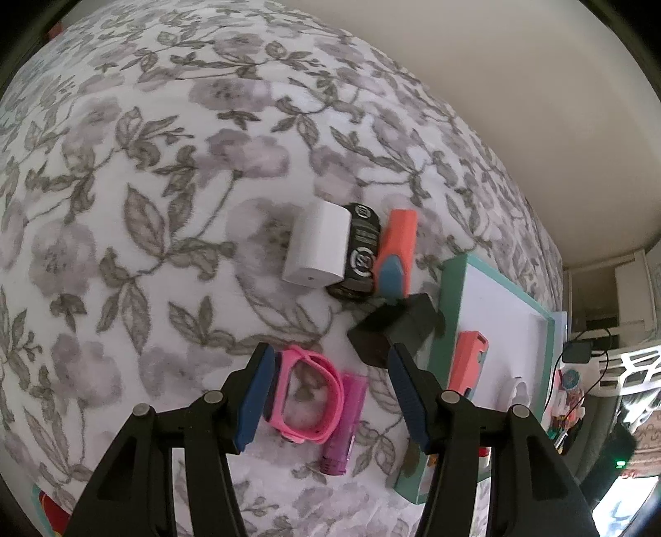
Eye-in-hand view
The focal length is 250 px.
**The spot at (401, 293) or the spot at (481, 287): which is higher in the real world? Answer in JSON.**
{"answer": "spot at (401, 293)"}

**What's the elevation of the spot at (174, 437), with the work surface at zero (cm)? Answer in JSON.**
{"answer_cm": 7.7}

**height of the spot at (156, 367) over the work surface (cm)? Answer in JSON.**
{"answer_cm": 0.0}

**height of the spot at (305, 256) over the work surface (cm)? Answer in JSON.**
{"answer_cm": 3.7}

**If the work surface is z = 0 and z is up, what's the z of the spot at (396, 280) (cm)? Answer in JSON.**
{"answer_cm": 3.7}

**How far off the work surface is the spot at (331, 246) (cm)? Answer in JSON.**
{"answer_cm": 3.9}

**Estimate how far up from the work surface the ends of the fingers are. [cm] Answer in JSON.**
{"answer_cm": 3.5}

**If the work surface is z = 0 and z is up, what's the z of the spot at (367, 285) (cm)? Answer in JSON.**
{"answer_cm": 2.2}

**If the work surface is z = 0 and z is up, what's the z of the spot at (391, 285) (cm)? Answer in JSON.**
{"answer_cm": 3.2}

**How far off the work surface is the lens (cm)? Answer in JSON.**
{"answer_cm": 15.9}

